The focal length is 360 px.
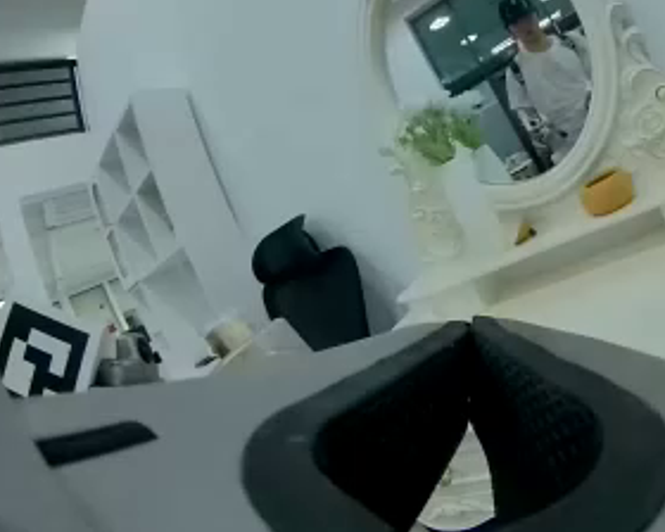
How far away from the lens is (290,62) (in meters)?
1.03

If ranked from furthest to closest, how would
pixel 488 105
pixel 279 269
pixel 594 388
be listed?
pixel 279 269 → pixel 488 105 → pixel 594 388

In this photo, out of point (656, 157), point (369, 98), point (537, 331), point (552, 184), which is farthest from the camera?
point (369, 98)

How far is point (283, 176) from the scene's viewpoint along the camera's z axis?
1241 millimetres

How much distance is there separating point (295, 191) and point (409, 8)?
0.70 metres

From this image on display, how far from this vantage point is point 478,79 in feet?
2.13

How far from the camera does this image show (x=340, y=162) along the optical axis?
103.9cm

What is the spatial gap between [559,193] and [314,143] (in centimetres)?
74.3

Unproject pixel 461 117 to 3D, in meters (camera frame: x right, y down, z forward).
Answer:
(0.276, -0.325, 0.718)

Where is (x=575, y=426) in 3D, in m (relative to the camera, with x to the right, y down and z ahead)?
(0.045, 0.036, 0.063)

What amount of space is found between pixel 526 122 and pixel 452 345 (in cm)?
70.1

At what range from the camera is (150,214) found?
1.62 m

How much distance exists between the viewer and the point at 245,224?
4.984 feet

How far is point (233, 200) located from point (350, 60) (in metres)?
0.82

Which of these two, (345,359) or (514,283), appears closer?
(345,359)

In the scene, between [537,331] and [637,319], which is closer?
[537,331]

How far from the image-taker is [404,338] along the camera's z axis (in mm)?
109

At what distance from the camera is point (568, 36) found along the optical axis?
18.42 inches

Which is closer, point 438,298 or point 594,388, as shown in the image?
point 594,388

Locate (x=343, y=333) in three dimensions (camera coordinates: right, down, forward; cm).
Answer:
(2.7, 18.9, 108.1)

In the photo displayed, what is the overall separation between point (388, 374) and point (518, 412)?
0.114 feet

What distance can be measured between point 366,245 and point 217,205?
0.74m

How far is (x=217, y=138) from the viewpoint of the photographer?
1.46 m
